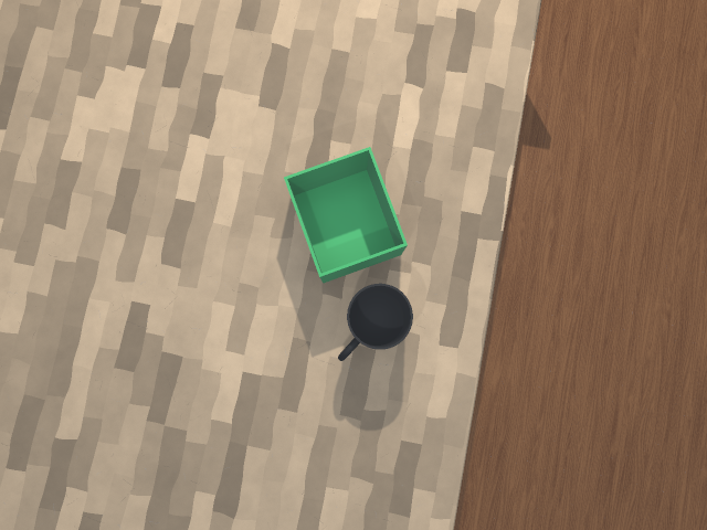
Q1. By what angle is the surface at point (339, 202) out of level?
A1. 0 deg

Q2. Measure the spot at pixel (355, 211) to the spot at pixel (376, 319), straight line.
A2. 0.165 m

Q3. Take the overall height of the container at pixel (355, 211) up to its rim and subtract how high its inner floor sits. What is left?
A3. 0.100 m

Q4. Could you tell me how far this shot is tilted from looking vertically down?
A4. 6 deg

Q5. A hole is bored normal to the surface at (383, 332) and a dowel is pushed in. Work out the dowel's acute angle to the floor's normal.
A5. 0 deg

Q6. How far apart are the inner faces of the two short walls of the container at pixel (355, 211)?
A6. 0.136 m

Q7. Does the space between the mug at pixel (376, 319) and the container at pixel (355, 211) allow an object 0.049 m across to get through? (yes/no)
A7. No

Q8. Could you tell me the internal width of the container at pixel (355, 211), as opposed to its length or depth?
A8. 0.116 m

